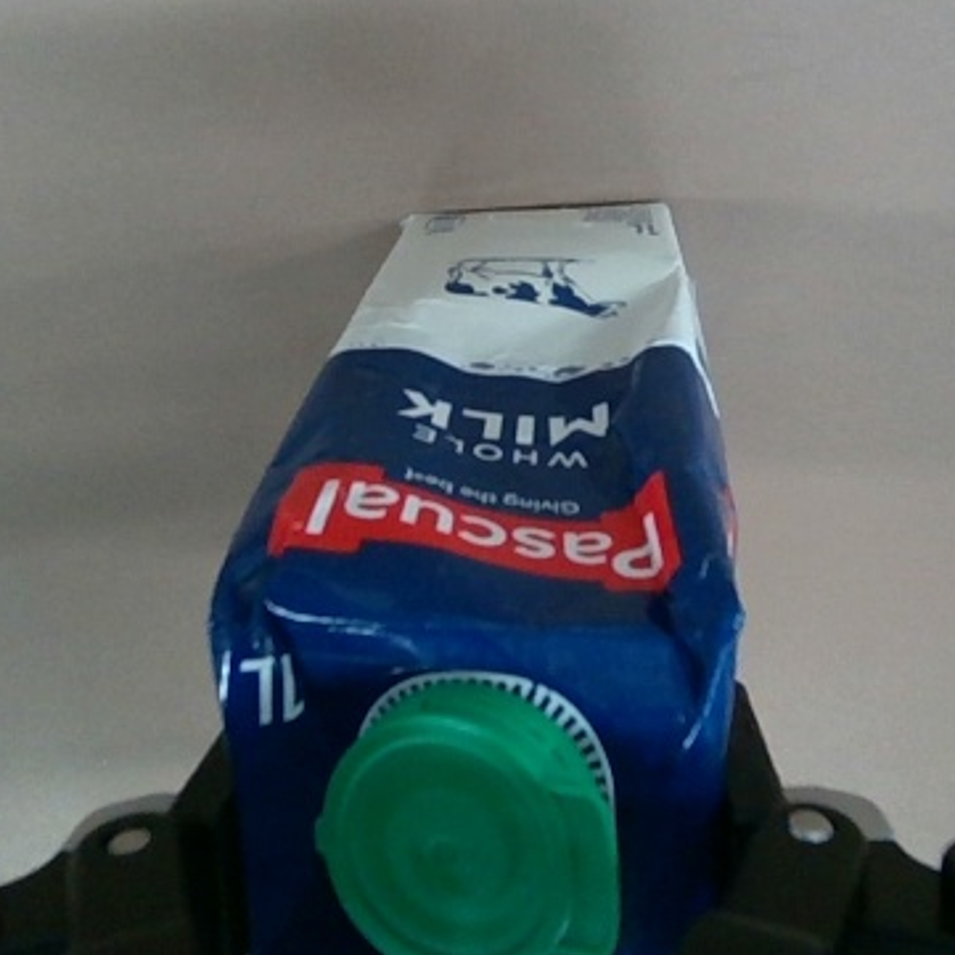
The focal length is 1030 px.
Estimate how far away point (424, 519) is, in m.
0.136
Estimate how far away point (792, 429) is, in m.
0.316
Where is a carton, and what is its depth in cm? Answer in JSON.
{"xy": [503, 506], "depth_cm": 14.2}
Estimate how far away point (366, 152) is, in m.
0.277
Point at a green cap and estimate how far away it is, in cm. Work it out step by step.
Pixel: (466, 818)
Edge pixels: (316, 829), (615, 829)
Size in pixels = 615 - 316 = 299 px
Real size ≈ 3.3 cm
Depth = focal length * real size / size in pixels = 1030 * 3.3 / 299 = 11.4 cm
